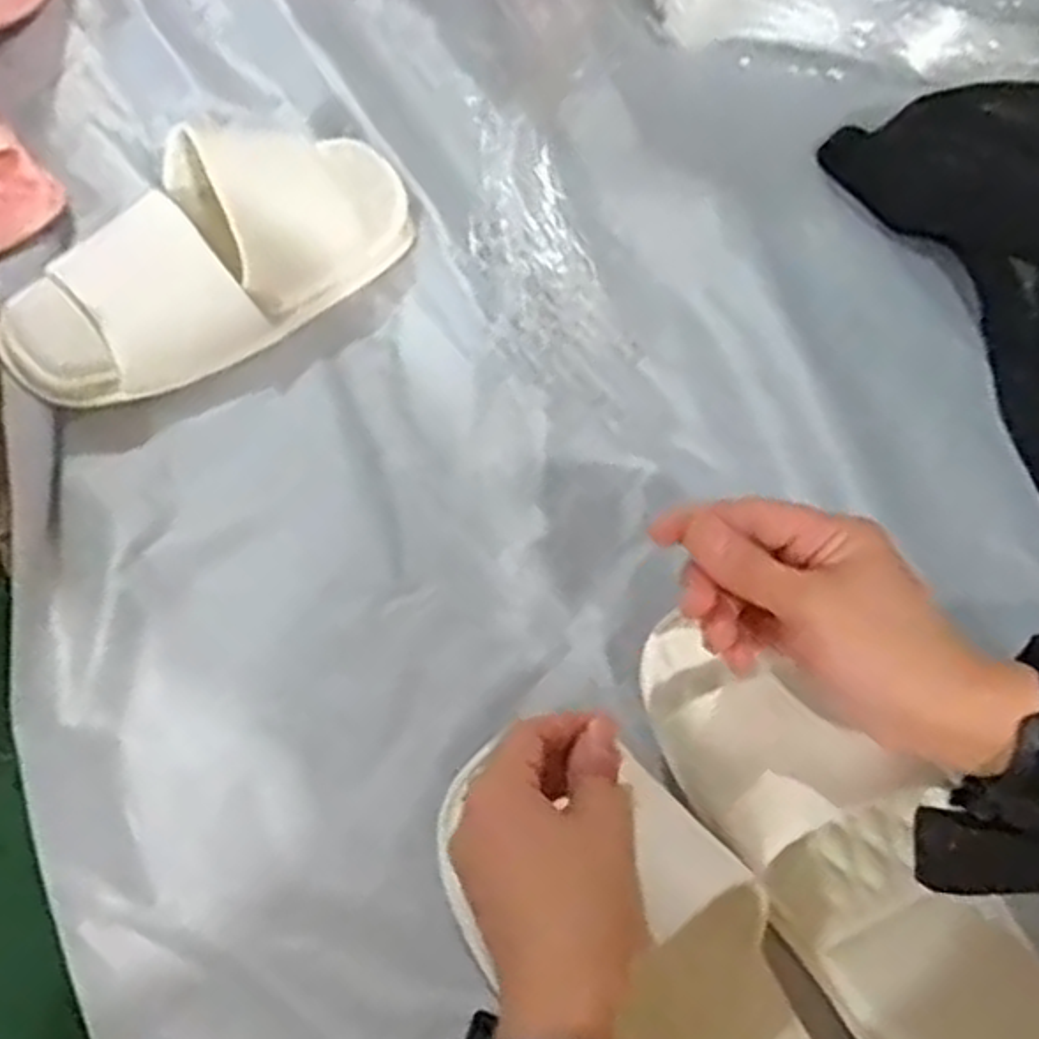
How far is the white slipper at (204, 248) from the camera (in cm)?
60.7
